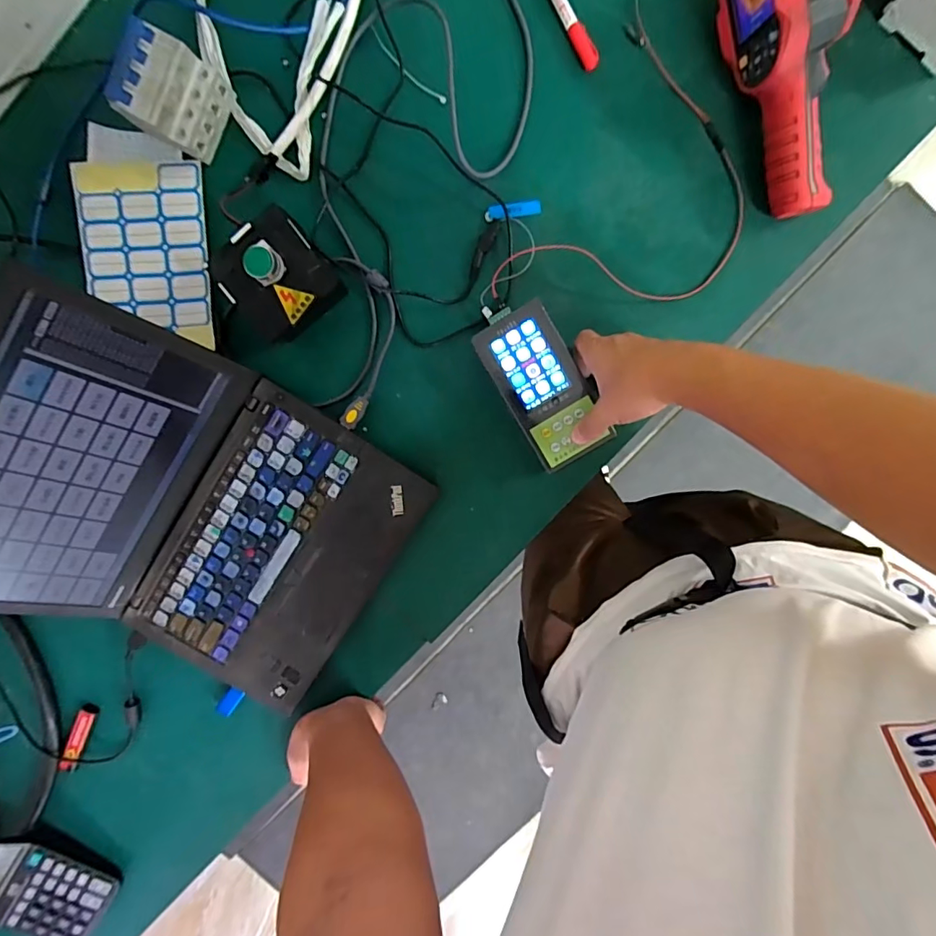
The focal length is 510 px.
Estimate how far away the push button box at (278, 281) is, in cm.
47.2
